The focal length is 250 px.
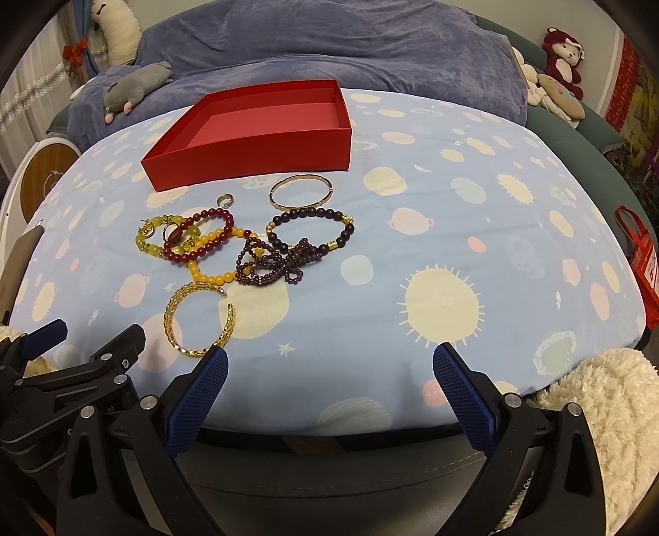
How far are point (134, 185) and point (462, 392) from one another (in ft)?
1.37

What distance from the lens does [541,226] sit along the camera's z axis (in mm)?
228

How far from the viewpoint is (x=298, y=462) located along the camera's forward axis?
0.12m

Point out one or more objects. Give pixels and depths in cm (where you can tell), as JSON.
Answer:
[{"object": "thin metal bangle", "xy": [300, 190]}, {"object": "fluffy cream blanket", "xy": [606, 404]}, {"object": "dark red bead bracelet", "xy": [214, 215]}, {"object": "yellow bead bracelet", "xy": [210, 278]}, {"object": "gold cuff bangle", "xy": [169, 325]}, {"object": "empty red box", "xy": [263, 146], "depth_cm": 22.5}]

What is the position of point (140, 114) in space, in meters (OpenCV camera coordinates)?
(-0.824, -0.708, 0.696)

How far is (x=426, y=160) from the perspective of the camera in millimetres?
281

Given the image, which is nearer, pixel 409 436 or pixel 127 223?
pixel 409 436

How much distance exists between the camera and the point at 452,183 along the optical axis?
0.842ft

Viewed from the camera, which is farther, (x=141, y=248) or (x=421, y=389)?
(x=141, y=248)

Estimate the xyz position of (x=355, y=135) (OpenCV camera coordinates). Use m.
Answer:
(0.033, -0.193, 0.308)

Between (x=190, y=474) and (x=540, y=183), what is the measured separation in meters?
0.53

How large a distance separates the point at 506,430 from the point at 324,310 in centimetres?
13.5

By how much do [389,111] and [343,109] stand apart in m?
0.16

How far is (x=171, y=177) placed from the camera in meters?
0.24

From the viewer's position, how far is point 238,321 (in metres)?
0.17

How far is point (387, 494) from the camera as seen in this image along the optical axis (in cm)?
10.4

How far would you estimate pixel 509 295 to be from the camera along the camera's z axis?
178 millimetres
